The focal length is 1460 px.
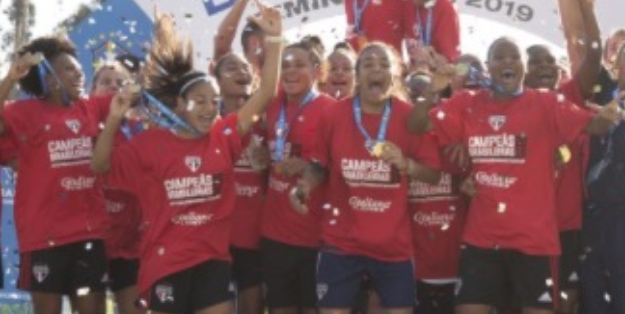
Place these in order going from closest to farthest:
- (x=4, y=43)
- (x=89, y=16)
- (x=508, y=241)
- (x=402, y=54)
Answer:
(x=508, y=241) → (x=402, y=54) → (x=89, y=16) → (x=4, y=43)

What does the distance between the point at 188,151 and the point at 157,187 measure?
23 cm

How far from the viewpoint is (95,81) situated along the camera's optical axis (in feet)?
26.6

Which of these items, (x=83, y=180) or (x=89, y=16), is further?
(x=89, y=16)

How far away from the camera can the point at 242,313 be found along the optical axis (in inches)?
302

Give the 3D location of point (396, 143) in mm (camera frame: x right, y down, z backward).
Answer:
(401, -64, -6968)

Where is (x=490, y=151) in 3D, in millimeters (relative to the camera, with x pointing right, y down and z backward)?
(830, -26, -6778)

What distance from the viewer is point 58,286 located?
7.24 metres

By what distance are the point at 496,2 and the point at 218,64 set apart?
4495 millimetres

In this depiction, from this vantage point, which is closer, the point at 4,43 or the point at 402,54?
the point at 402,54

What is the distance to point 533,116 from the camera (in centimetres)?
677

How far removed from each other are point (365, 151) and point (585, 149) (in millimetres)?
1131

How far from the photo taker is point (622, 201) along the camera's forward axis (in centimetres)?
674

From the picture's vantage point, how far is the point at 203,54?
11496 mm

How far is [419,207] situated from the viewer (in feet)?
24.1

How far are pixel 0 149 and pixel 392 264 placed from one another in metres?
2.09

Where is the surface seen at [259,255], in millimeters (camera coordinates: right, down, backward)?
(-272, 505, -7569)

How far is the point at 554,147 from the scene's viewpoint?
6.83 metres

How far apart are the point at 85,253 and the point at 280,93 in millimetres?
1254

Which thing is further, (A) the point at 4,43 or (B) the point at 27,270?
(A) the point at 4,43

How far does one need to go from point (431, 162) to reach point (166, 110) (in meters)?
1.29

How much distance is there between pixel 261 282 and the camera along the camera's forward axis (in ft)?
25.0

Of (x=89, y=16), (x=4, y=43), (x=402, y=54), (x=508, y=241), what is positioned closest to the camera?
(x=508, y=241)
